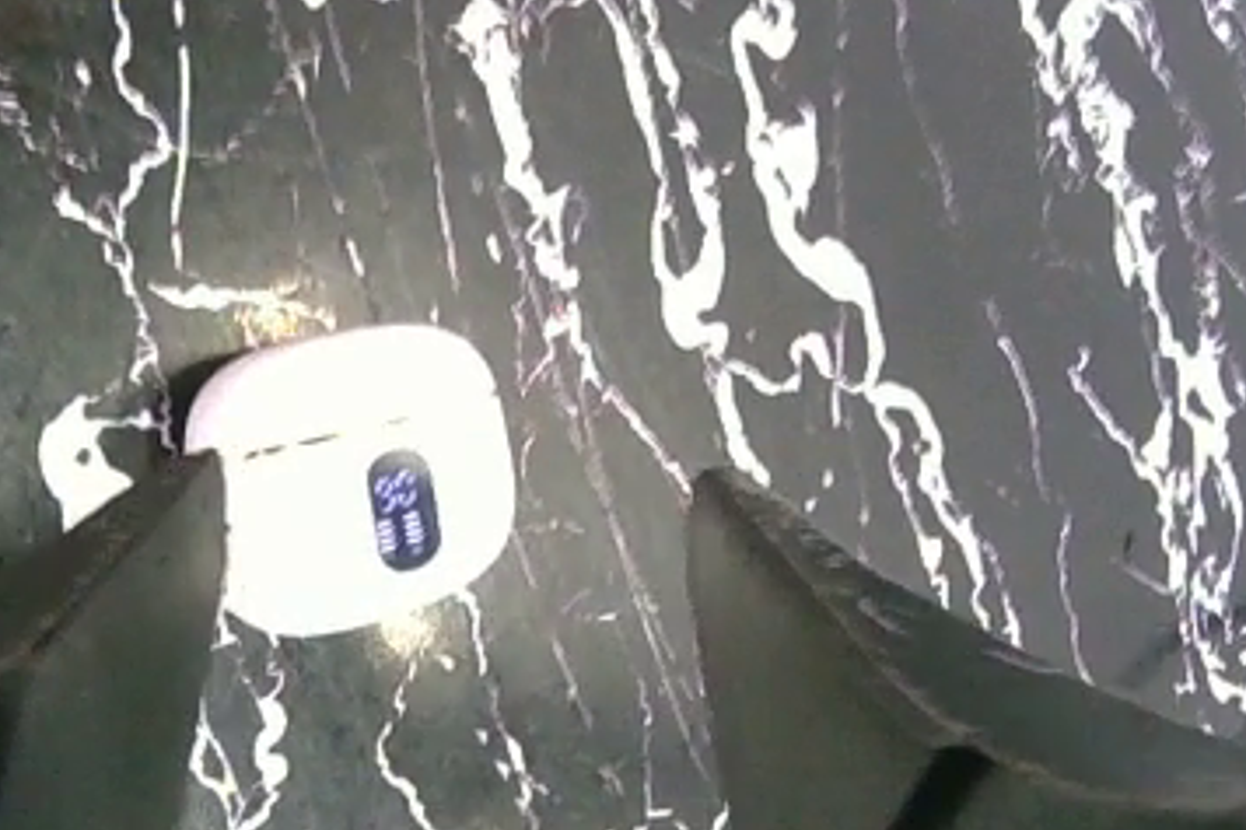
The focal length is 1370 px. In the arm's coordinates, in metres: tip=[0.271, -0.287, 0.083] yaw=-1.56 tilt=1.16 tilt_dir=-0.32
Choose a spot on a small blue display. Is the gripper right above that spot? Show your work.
Small blue display: pixel (407, 530)
Going straight down, the gripper lands at: (163, 514)
Gap right in the picture ≈ 0.029 m
Gap up in the picture ≈ -0.002 m
Picture right, in the arm's axes = (cos(yaw), sin(yaw)) = (cos(-1.56), sin(-1.56)) = (0.011, -1.000)
Picture up, in the arm's axes = (-sin(yaw), cos(yaw)) = (1.000, 0.011)
Move = gap right × picture right + gap up × picture up = 0.029 × (0.011, -1.000) + (-0.002) × (1.000, 0.011) = (-0.002, -0.029) m
Target = tip + move = (0.271, -0.287) + (-0.002, -0.029) = (0.269, -0.316) m
Distance to move = √((-0.002)² + (-0.029)²) = 0.029 m
Lined up (within 0.02 m)? 0.029 ≥ 0.02, so no
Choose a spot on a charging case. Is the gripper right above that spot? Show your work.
Charging case: pixel (362, 443)
Going straight down, the gripper lands at: (163, 514)
Gap right in the picture ≈ 0.020 m
Gap up in the picture ≈ 0.011 m
Picture right, in the arm's axes = (cos(yaw), sin(yaw)) = (cos(-1.56), sin(-1.56)) = (0.011, -1.000)
Picture up, in the arm's axes = (-sin(yaw), cos(yaw)) = (1.000, 0.011)
Move = gap right × picture right + gap up × picture up = 0.020 × (0.011, -1.000) + 0.011 × (1.000, 0.011) = (0.011, -0.020) m
Target = tip + move = (0.271, -0.287) + (0.011, -0.020) = (0.282, -0.307) m
Distance to move = √(0.011² + (-0.020)²) = 0.023 m
Lined up (within 0.02 m)? 0.023 ≥ 0.02, so no
